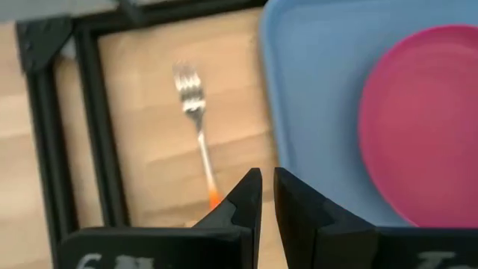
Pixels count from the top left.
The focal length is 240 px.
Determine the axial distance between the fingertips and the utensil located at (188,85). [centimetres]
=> Roughly 17.9cm ahead of the tips.
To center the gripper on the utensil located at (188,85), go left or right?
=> left
